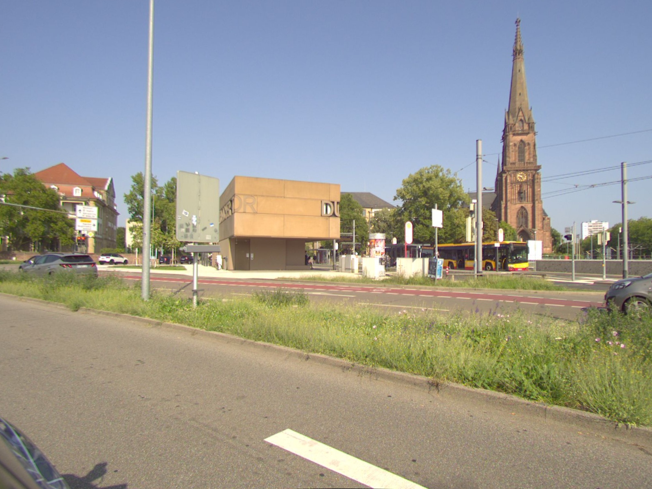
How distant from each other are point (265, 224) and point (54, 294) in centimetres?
2220

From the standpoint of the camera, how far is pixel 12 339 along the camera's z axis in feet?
24.0

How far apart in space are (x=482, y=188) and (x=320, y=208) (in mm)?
17196

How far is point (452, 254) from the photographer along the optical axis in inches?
1832

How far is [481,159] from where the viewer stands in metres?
20.1

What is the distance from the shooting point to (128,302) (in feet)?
32.5

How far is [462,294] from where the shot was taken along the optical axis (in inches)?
591

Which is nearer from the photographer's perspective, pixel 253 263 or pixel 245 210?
pixel 245 210

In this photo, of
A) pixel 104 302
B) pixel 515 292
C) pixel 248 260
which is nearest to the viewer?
pixel 104 302

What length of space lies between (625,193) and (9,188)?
99.9 m

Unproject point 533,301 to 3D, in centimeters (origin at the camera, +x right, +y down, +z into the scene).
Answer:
(653, 175, 1253)

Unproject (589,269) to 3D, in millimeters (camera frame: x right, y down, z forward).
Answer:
(26282, 2485, 39406)

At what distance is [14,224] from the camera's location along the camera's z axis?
8186 centimetres

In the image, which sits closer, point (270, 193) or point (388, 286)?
point (388, 286)

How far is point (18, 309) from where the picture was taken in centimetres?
1153

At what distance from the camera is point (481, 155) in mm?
20060

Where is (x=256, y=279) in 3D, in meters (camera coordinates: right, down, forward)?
(-4.59, 2.24, 27.01)

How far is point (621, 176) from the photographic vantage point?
2419 centimetres

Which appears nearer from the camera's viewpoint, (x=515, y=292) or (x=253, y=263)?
(x=515, y=292)

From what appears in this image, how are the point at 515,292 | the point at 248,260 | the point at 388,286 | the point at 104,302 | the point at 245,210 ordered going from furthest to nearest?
the point at 248,260 → the point at 245,210 → the point at 388,286 → the point at 515,292 → the point at 104,302

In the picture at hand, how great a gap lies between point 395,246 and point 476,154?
90.0 ft

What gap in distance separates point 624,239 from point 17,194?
323ft

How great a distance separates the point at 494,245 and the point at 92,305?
32.0 meters
